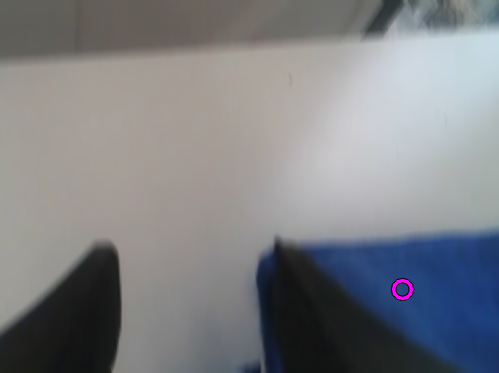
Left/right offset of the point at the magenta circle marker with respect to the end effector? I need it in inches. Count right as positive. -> 4.8
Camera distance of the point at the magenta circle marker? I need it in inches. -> 10.9
